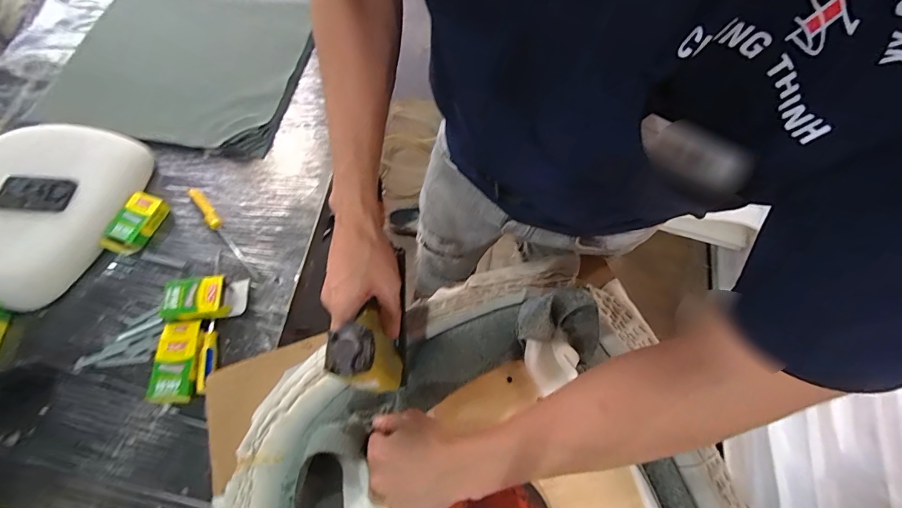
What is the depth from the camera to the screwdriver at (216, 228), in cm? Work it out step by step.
Edge pixels: (191, 187), (255, 281)
Actual size parallel to the image plane: about 25.2 cm
Size in the image = sqrt((255 - 191)^2 + (281 - 187)^2) = 114 px
Focal length: about 410 px
Depth = focal length * actual size / size in the image = 410 * 25.2 / 114 = 90.6 cm
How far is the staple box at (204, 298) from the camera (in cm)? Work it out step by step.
Edge pixels: (161, 301), (248, 295)
Actual size parallel to the image plane: about 17.5 cm
Size in the image = sqrt((248 - 161)^2 + (301 - 295)^2) = 87 px
Depth = focal length * actual size / size in the image = 410 * 17.5 / 87 = 82.5 cm
